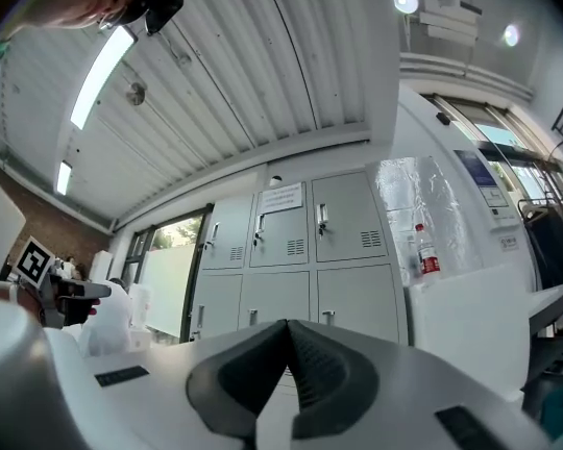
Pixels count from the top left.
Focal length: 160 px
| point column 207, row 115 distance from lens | 142 cm |
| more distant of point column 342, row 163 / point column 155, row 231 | Point column 155, row 231 |
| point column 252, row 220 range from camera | 79 cm |
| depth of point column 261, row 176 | 165 cm |
